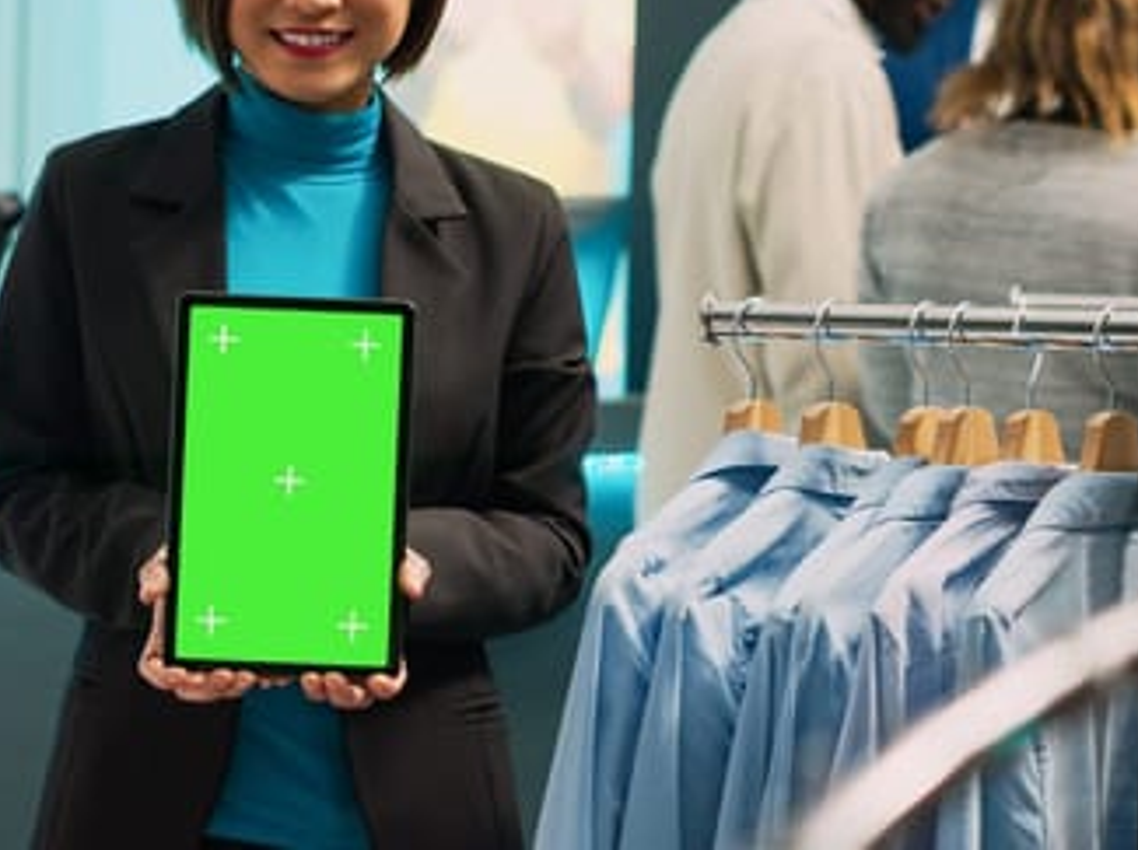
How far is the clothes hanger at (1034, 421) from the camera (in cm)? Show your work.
Opposite edges: (1032, 345), (1053, 465)
True size ≈ 8.4 cm
Apparent size = √((1053 - 1032)² + (465 - 345)²) = 122 px
Focal length ≈ 3430 px
Depth = focal length · true size / apparent size = 3430 · 8.4 / 122 = 236.2 cm
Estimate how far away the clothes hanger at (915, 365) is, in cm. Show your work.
Opposite edges: (924, 301), (913, 455)
True size ≈ 10.6 cm
Apparent size = √((924 - 913)² + (455 - 301)²) = 154 px
Depth = focal length · true size / apparent size = 3430 · 10.6 / 154 = 236.1 cm
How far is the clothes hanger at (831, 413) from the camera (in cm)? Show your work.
Opposite edges: (831, 302), (831, 447)
True size ≈ 10.4 cm
Apparent size = 447 - 302 = 145 px
Depth = focal length · true size / apparent size = 3430 · 10.4 / 145 = 246.0 cm
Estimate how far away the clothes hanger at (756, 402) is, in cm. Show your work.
Opposite edges: (753, 298), (753, 429)
True size ≈ 9.7 cm
Apparent size = 429 - 298 = 131 px
Depth = focal length · true size / apparent size = 3430 · 9.7 / 131 = 254.0 cm
